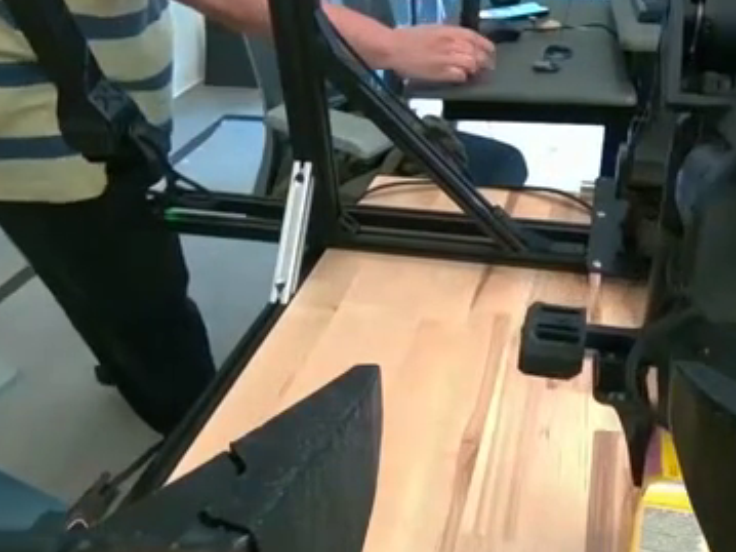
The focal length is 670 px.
**In this photo, does the spot at pixel x=411, y=126 lie less than 1000 millimeters from the point the shot was taken from? (yes/no)**
yes

**I want to know how far the spot at pixel x=616, y=91 is from the camera.**
964 millimeters

**Find the distance between the spot at pixel x=76, y=124 and the spot at pixel x=39, y=1.**
129 millimeters

**Is the spot at pixel x=404, y=477 nearer than 1000 millimeters to the camera or not? (yes/no)**
yes

